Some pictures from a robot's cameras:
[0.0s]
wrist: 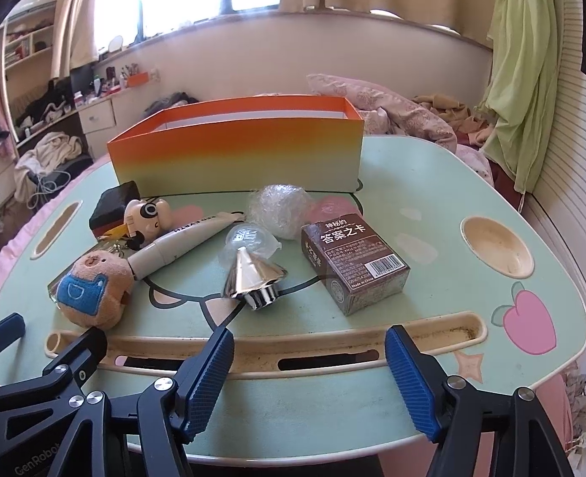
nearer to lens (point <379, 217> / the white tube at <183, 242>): the white tube at <183, 242>
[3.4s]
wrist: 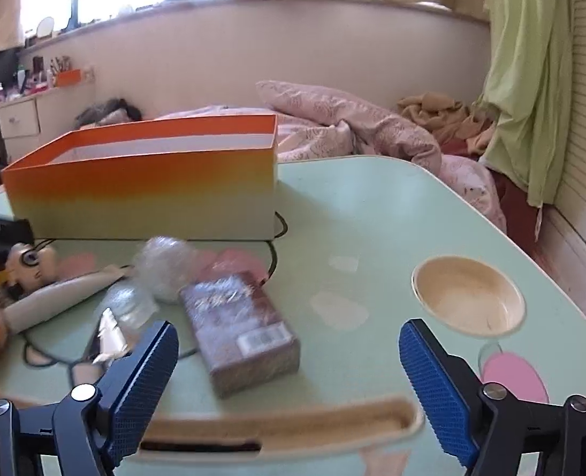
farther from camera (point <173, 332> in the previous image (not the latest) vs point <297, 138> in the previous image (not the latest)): point <297, 138> in the previous image (not the latest)
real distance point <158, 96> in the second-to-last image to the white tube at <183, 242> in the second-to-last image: 167.3cm
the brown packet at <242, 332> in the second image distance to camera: 13.6cm
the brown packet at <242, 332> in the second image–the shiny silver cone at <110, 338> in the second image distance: 6.1cm
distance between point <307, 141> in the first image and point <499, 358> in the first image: 20.0cm
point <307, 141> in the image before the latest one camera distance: 19.5cm
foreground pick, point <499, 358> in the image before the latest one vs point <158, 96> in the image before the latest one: point <499, 358> in the image before the latest one
